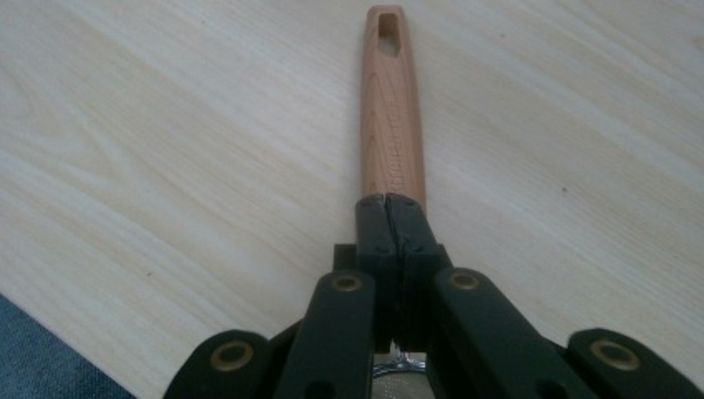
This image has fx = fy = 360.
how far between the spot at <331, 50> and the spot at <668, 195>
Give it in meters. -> Around 0.161 meters, point to point.
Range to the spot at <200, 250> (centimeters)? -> Looks like 15.3 centimeters.
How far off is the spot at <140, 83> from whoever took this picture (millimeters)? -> Roughly 163 millimeters from the viewpoint.
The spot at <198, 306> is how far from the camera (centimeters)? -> I'd say 15.0 centimeters.
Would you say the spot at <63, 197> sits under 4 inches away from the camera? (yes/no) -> No
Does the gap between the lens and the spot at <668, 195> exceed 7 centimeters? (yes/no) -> Yes
